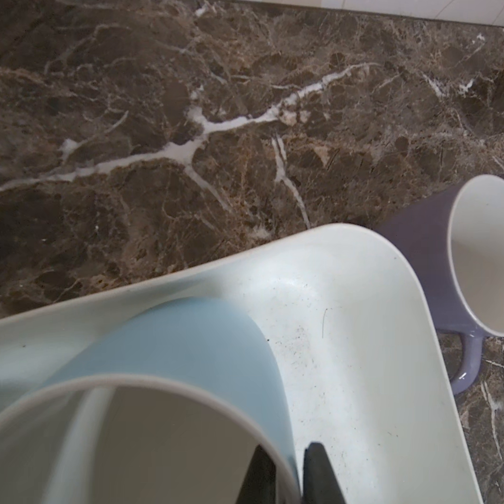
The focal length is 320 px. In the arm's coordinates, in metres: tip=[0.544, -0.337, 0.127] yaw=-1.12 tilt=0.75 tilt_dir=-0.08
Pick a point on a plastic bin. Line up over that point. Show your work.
Plastic bin: at (378, 265)
Going straight down, the gripper lands at: (208, 401)
Offset right in the picture ≈ 0.073 m
Offset up in the picture ≈ 0.069 m
Picture right, in the arm's axes = (cos(yaw), sin(yaw)) = (cos(-1.12), sin(-1.12)) = (0.436, -0.900)
Picture up, in the arm's axes = (-sin(yaw), cos(yaw)) = (0.900, 0.436)
Move = offset right * picture right + offset up * picture up = 0.073 * (0.436, -0.900) + 0.069 * (0.900, 0.436) = (0.094, -0.036) m
Goal = tip + move = (0.544, -0.337) + (0.094, -0.036) = (0.638, -0.373) m
Distance to move = sqrt(0.094^2 + (-0.036)^2) = 0.101 m
Already lined up (within 0.02 m)? 0.101 >= 0.02, so no
